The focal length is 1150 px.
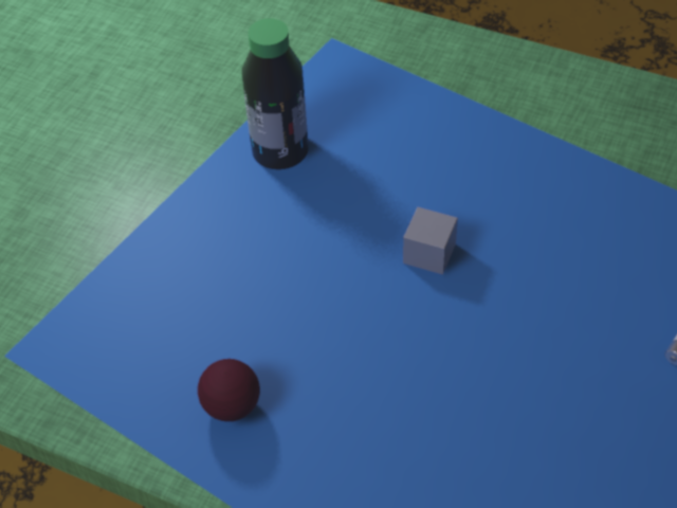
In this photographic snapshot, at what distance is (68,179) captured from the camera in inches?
36.93

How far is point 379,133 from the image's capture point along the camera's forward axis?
958 millimetres

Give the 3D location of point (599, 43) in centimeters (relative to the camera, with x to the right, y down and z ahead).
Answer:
(50.0, -40.2, 221.2)

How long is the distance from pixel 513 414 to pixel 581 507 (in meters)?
0.079

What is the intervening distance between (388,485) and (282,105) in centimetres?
30.3

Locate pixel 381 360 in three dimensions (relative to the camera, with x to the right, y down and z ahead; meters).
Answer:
(0.030, 0.076, 0.819)

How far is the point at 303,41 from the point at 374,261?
260 millimetres

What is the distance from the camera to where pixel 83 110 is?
988mm

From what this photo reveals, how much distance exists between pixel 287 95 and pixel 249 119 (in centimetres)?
4.7

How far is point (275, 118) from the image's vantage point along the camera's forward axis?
35.06 inches

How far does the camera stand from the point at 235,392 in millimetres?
761

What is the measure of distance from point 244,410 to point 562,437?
21.4 cm

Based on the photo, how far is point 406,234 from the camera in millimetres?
849

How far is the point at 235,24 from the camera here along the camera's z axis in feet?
3.450

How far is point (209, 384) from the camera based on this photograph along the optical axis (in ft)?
2.507

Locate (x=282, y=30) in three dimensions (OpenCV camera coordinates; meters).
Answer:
(-0.041, -0.166, 0.854)

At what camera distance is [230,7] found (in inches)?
41.99
